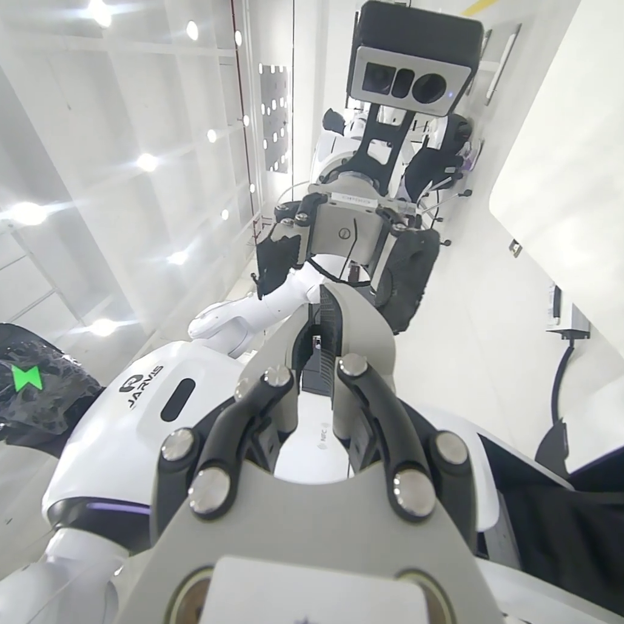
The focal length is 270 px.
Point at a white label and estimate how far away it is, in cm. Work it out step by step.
Position in the image: (253, 599)
Endpoints: (207, 598), (424, 598)
Apparent span = 424 - 207 = 217 px
Real span ~ 3.5 cm
Distance = focal length * real span / apparent span = 270 * 3.5 / 217 = 4.4 cm
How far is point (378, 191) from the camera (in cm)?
23.9
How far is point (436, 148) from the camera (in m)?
2.359
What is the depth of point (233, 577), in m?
0.046
